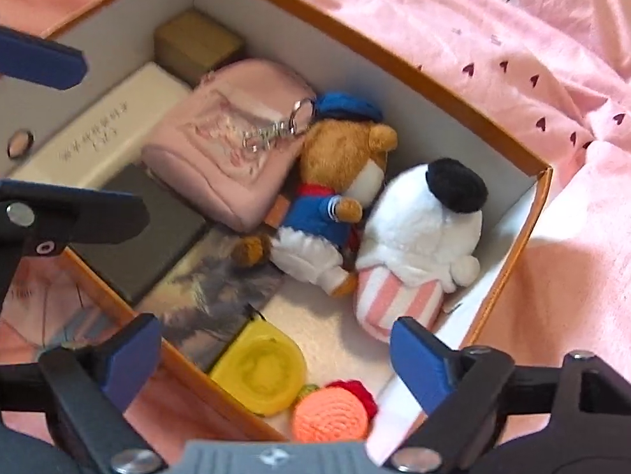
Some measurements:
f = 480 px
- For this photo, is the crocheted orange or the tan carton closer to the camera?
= crocheted orange
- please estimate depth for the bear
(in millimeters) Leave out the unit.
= 295
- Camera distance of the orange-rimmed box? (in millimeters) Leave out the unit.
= 289
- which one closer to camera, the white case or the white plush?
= white plush
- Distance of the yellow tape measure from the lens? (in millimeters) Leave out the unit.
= 271
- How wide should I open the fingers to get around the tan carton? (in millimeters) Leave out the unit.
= 61
